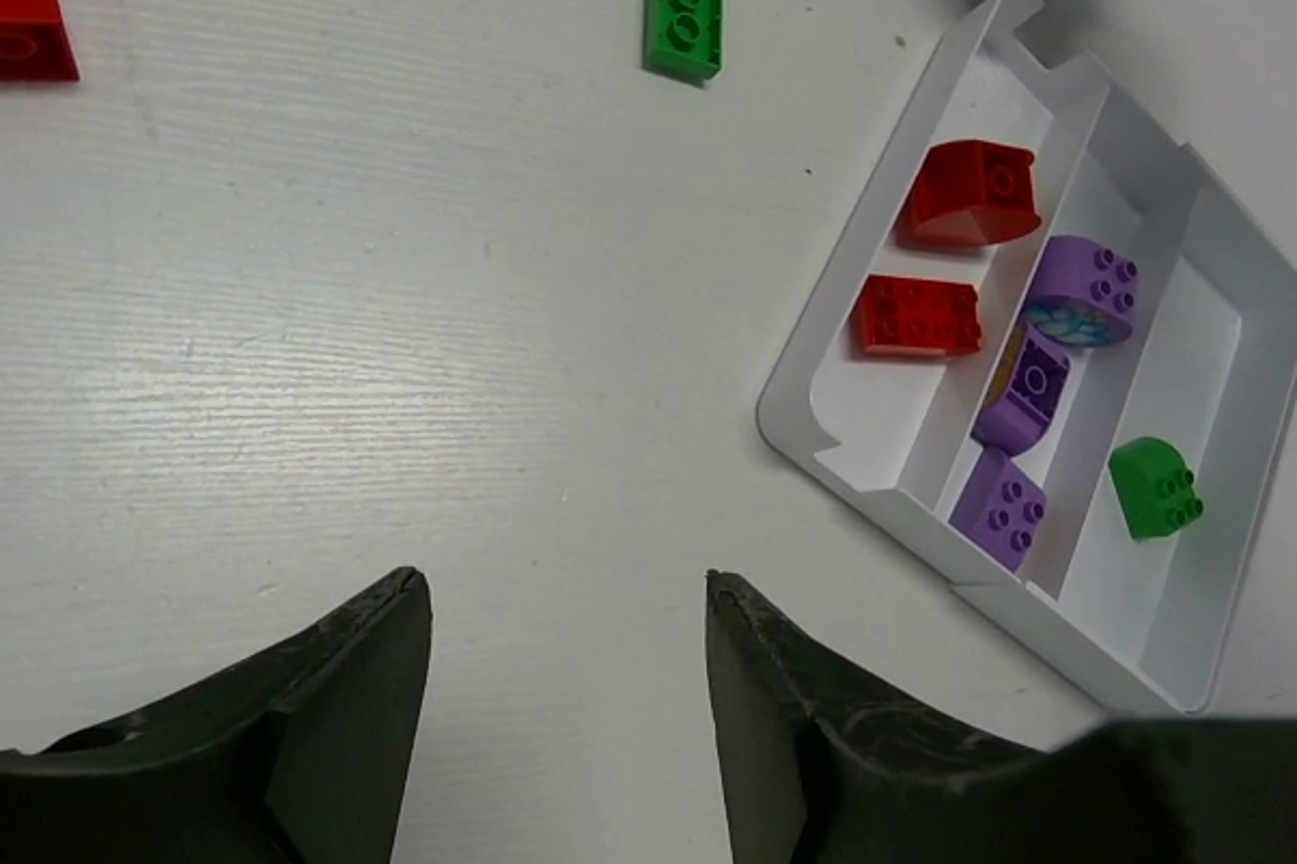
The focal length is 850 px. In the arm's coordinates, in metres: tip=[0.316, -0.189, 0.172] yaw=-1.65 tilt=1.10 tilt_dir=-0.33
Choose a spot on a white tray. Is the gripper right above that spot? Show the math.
White tray: at (1121, 615)
Where the gripper would land: (381, 606)
Gap right in the picture ~ 0.376 m
Gap up in the picture ~ 0.000 m
Picture right, in the arm's axes = (cos(yaw), sin(yaw)) = (cos(-1.65), sin(-1.65)) = (-0.079, -0.997)
Picture up, in the arm's axes = (-sin(yaw), cos(yaw)) = (0.997, -0.079)
Move = gap right * picture right + gap up * picture up = 0.376 * (-0.079, -0.997) + 0.000 * (0.997, -0.079) = (-0.030, -0.375) m
Goal = tip + move = (0.316, -0.189) + (-0.030, -0.375) = (0.286, -0.564) m
Length of the move = sqrt((-0.030)**2 + (-0.375)**2) = 0.376 m
Lined up (within 0.02 m)? 0.376 >= 0.02, so no
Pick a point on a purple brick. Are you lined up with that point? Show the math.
Purple brick: at (1002, 507)
Where the gripper would land: (381, 606)
Gap right in the picture ~ 0.270 m
Gap up in the picture ~ 0.048 m
Picture right, in the arm's axes = (cos(yaw), sin(yaw)) = (cos(-1.65), sin(-1.65)) = (-0.079, -0.997)
Picture up, in the arm's axes = (-sin(yaw), cos(yaw)) = (0.997, -0.079)
Move = gap right * picture right + gap up * picture up = 0.270 * (-0.079, -0.997) + 0.048 * (0.997, -0.079) = (0.027, -0.273) m
Goal = tip + move = (0.316, -0.189) + (0.027, -0.273) = (0.343, -0.462) m
Length of the move = sqrt(0.027**2 + (-0.273)**2) = 0.274 m
Lined up (within 0.02 m)? 0.274 >= 0.02, so no
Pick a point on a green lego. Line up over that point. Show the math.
Green lego: at (1155, 485)
Where the gripper would land: (381, 606)
Gap right in the picture ~ 0.379 m
Gap up in the picture ~ 0.064 m
Picture right, in the arm's axes = (cos(yaw), sin(yaw)) = (cos(-1.65), sin(-1.65)) = (-0.079, -0.997)
Picture up, in the arm's axes = (-sin(yaw), cos(yaw)) = (0.997, -0.079)
Move = gap right * picture right + gap up * picture up = 0.379 * (-0.079, -0.997) + 0.064 * (0.997, -0.079) = (0.034, -0.383) m
Goal = tip + move = (0.316, -0.189) + (0.034, -0.383) = (0.350, -0.572) m
Length of the move = sqrt(0.034**2 + (-0.383)**2) = 0.385 m
Lined up before the move (within 0.02 m)? 0.385 >= 0.02, so no
